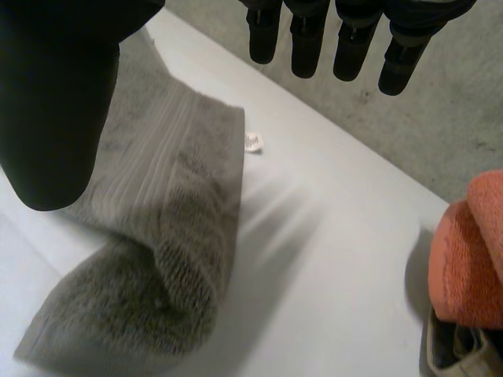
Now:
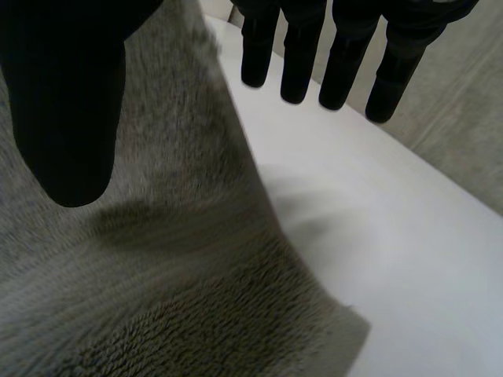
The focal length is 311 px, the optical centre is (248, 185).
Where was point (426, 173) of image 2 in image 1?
[266, 87]
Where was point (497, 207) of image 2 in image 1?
[317, 108]
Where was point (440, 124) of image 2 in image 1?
[276, 48]
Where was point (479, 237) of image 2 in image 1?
[293, 125]
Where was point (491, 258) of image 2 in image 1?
[297, 135]
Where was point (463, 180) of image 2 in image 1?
[295, 90]
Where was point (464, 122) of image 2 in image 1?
[290, 44]
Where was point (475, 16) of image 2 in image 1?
out of view
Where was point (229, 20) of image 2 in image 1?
out of view
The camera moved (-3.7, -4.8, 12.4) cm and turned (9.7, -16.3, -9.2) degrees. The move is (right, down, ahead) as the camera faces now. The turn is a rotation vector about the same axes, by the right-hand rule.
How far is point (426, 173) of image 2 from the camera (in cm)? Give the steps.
In image 1: (266, 87)
Lens distortion: small
Without the rotation = (266, 87) rotated by (-9.7, 16.3, 9.2) degrees = (368, 150)
Disparity in x = 368 − 426 = -58 px
Pixels from centre = 368 − 248 = 120 px
Depth = (focal length × move right − pixels from centre × move ahead) / disparity = (311 × (-3.7) − 120 × 12.4) / (-58) = (-1150.7 − 1488) / (-58) = -2638.7 / (-58) = 45.5 cm
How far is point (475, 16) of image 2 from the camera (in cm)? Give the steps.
In image 1: out of view, so can't triangulate
Depth by eye ≈ 43.0 cm
